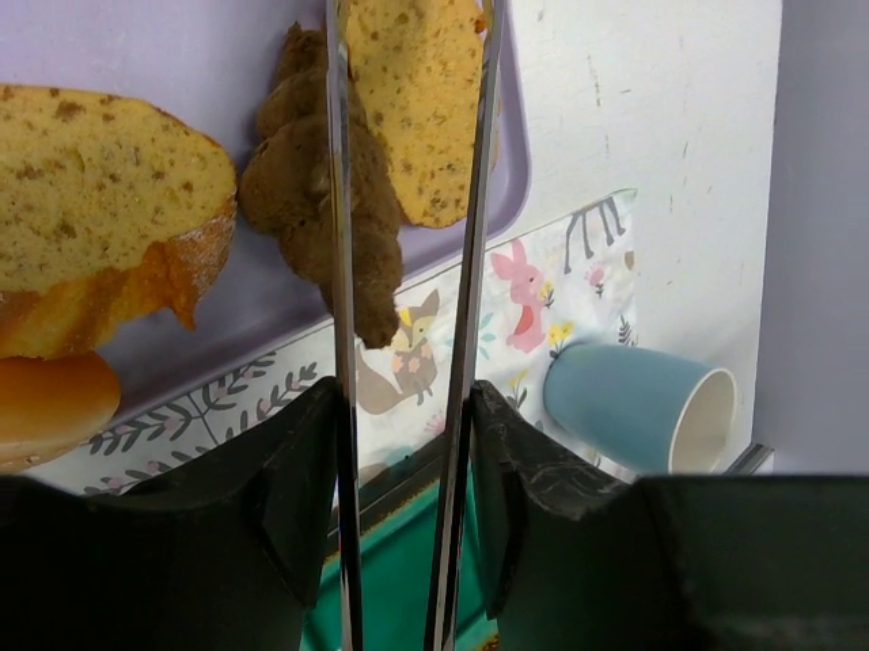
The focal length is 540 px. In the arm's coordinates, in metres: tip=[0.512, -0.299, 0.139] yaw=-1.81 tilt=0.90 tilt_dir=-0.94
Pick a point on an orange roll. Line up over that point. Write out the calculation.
Orange roll: at (48, 399)
Spot straight below the gripper: (251, 321)
Error right in the image ≈ -0.080 m
Error up in the image ≈ -0.006 m
Image right, in the arm's axes = (cos(yaw), sin(yaw)) = (cos(-1.81), sin(-1.81)) = (-0.237, -0.972)
Image up, in the arm's axes = (-sin(yaw), cos(yaw)) = (0.972, -0.237)
Move = error right · image right + error up · image up = -0.080 · (-0.237, -0.972) + (-0.006) · (0.972, -0.237) = (0.013, 0.079) m
Target = tip + move = (0.512, -0.299) + (0.013, 0.079) = (0.525, -0.220) m
Distance to move = √(0.013² + 0.079²) = 0.080 m
Lined up already (within 0.02 m)? 0.080 ≥ 0.02, so no
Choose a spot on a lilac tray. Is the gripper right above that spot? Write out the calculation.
Lilac tray: at (163, 56)
Spot straight below the gripper: (251, 321)
Error right in the image ≈ -0.027 m
Error up in the image ≈ 0.103 m
Image right, in the arm's axes = (cos(yaw), sin(yaw)) = (cos(-1.81), sin(-1.81)) = (-0.237, -0.972)
Image up, in the arm's axes = (-sin(yaw), cos(yaw)) = (0.972, -0.237)
Move = error right · image right + error up · image up = -0.027 · (-0.237, -0.972) + 0.103 · (0.972, -0.237) = (0.107, 0.002) m
Target = tip + move = (0.512, -0.299) + (0.107, 0.002) = (0.619, -0.297) m
Distance to move = √(0.107² + 0.002²) = 0.107 m
Lined up (within 0.02 m)? 0.107 ≥ 0.02, so no
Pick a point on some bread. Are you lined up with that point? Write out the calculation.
Bread: at (413, 107)
Spot straight below the gripper: (251, 321)
Error right in the image ≈ 0.069 m
Error up in the image ≈ 0.092 m
Image right, in the arm's axes = (cos(yaw), sin(yaw)) = (cos(-1.81), sin(-1.81)) = (-0.237, -0.972)
Image up, in the arm's axes = (-sin(yaw), cos(yaw)) = (0.972, -0.237)
Move = error right · image right + error up · image up = 0.069 · (-0.237, -0.972) + 0.092 · (0.972, -0.237) = (0.073, -0.089) m
Target = tip + move = (0.512, -0.299) + (0.073, -0.089) = (0.585, -0.388) m
Distance to move = √(0.073² + (-0.089)²) = 0.115 m
Lined up (within 0.02 m)? 0.115 ≥ 0.02, so no
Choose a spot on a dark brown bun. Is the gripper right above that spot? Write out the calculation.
Dark brown bun: at (306, 191)
Spot straight below the gripper: (251, 321)
Error right in the image ≈ 0.002 m
Error up in the image ≈ 0.055 m
Image right, in the arm's axes = (cos(yaw), sin(yaw)) = (cos(-1.81), sin(-1.81)) = (-0.237, -0.972)
Image up, in the arm's axes = (-sin(yaw), cos(yaw)) = (0.972, -0.237)
Move = error right · image right + error up · image up = 0.002 · (-0.237, -0.972) + 0.055 · (0.972, -0.237) = (0.053, -0.015) m
Target = tip + move = (0.512, -0.299) + (0.053, -0.015) = (0.565, -0.314) m
Distance to move = √(0.053² + (-0.015)²) = 0.055 m
Lined up (within 0.02 m)? 0.055 ≥ 0.02, so no
